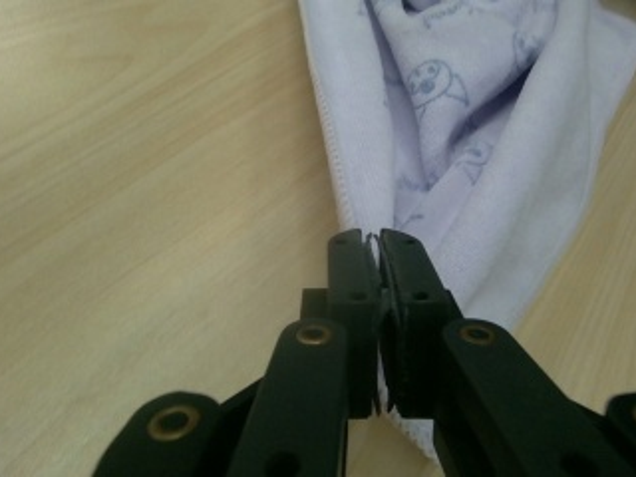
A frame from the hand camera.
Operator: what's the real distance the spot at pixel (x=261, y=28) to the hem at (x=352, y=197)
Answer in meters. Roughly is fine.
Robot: ~0.12 m
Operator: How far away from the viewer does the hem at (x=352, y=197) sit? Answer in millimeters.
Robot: Roughly 124 mm from the viewpoint.
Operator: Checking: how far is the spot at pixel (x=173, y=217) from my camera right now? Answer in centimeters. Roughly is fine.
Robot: Looks like 14 cm.
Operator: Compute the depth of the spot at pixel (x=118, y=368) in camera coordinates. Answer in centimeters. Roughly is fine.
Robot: Looks like 12 cm.
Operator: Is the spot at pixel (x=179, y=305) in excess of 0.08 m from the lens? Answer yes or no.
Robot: yes
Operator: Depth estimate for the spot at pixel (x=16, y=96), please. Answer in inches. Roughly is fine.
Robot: 6 in.
